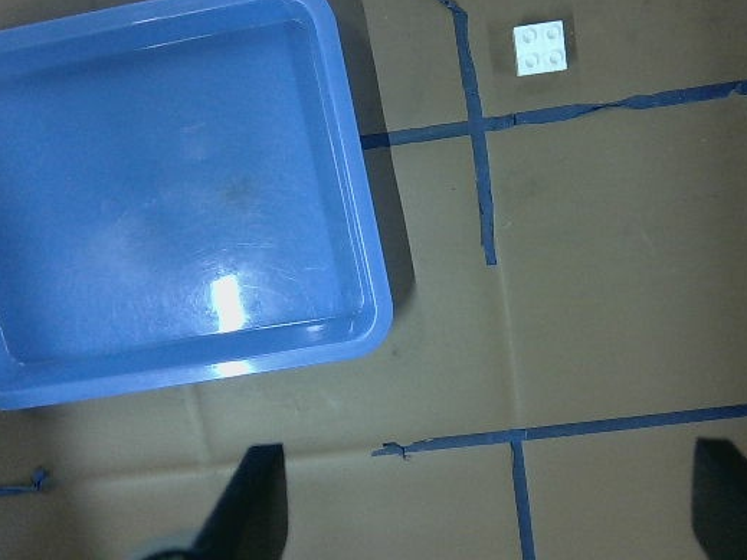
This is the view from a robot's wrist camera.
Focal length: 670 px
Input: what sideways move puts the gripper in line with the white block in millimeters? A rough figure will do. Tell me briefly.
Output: Around 55 mm right.
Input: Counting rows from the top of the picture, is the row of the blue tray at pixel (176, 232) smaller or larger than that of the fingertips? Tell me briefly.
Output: The row number is smaller for the blue tray at pixel (176, 232).
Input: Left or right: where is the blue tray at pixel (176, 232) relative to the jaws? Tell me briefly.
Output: Going by the photo, left.
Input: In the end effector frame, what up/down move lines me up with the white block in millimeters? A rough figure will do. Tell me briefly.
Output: Target offset 132 mm up.
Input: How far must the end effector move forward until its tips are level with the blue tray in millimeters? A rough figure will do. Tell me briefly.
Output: About 335 mm.
